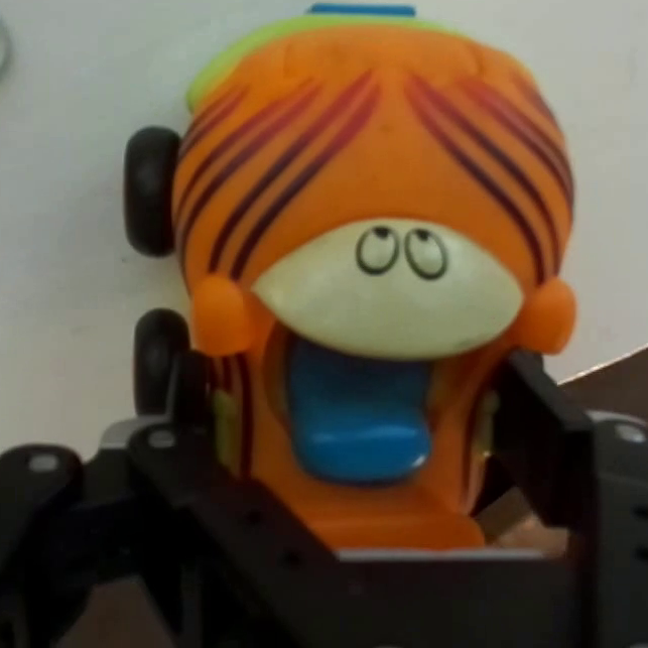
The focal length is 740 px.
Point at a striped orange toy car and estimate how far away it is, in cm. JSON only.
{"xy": [382, 299], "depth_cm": 12.3}
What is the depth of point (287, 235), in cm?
12.6
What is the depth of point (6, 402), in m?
0.208
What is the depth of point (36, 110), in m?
0.181
